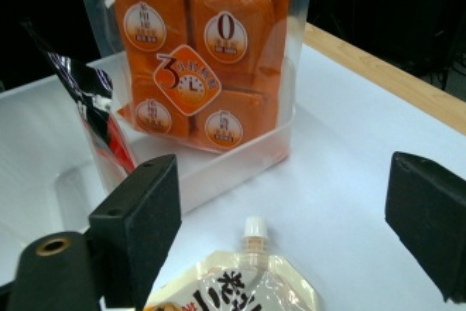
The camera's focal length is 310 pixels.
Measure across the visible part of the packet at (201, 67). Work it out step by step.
Physical size ≈ 15.3 cm
Opposite edges: (123, 67), (294, 67)
Apparent size = 294 - 123 = 171 px
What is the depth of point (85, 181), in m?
0.303
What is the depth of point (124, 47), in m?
0.261
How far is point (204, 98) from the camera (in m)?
0.265
